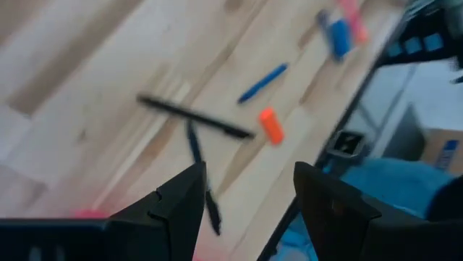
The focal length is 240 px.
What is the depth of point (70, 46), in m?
0.197
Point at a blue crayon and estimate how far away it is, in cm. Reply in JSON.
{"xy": [262, 83], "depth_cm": 29.8}
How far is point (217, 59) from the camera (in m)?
0.266
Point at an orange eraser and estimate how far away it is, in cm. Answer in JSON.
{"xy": [271, 125], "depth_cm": 31.1}
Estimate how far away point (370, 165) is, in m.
0.358
